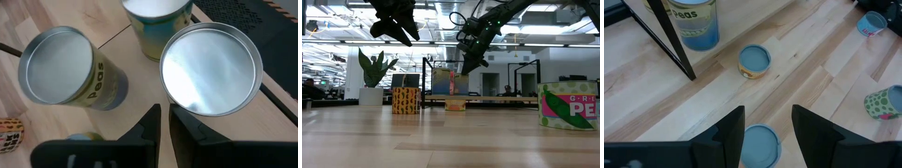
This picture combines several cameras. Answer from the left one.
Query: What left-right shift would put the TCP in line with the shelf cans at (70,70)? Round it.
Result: 7 centimeters to the left, more or less.
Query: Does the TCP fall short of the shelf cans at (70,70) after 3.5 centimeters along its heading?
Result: No.
